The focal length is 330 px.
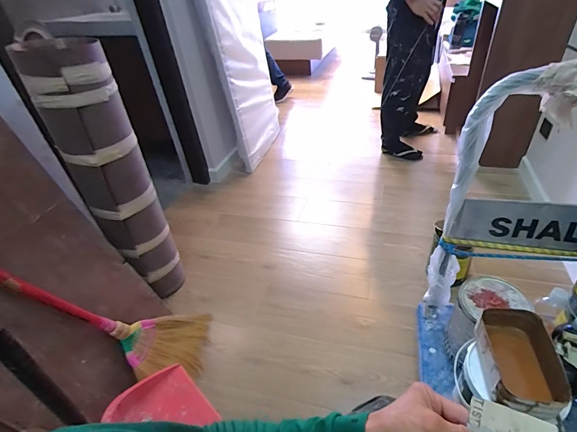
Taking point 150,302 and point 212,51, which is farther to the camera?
point 212,51

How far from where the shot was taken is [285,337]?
1107 millimetres

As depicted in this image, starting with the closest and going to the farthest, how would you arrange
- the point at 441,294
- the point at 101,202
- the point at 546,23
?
1. the point at 441,294
2. the point at 101,202
3. the point at 546,23

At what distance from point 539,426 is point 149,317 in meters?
1.044

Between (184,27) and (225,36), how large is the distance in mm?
185

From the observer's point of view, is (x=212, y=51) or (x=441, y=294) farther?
(x=212, y=51)

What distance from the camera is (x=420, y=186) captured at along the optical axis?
69.63 inches

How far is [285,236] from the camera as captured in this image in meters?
1.470

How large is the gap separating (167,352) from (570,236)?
42.84 inches

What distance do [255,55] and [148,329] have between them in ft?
4.854

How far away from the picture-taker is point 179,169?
1.917 meters

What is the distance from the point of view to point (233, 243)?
143.1 centimetres

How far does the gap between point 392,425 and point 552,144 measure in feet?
4.960

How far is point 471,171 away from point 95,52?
2.940 ft

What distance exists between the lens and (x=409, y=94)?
164.3 cm

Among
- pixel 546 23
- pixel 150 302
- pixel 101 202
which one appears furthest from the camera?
pixel 546 23

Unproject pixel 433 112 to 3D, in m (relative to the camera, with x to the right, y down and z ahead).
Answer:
(1.052, -0.751, 2.251)

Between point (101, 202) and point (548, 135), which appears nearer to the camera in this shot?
point (101, 202)

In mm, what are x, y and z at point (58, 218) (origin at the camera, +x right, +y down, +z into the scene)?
(-560, 5, 867)

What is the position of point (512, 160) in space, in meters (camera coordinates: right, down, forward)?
(1.179, -0.293, 1.599)

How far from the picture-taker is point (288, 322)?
3.740 feet

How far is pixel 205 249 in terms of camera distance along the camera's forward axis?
1.382m

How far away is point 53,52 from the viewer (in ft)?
2.556
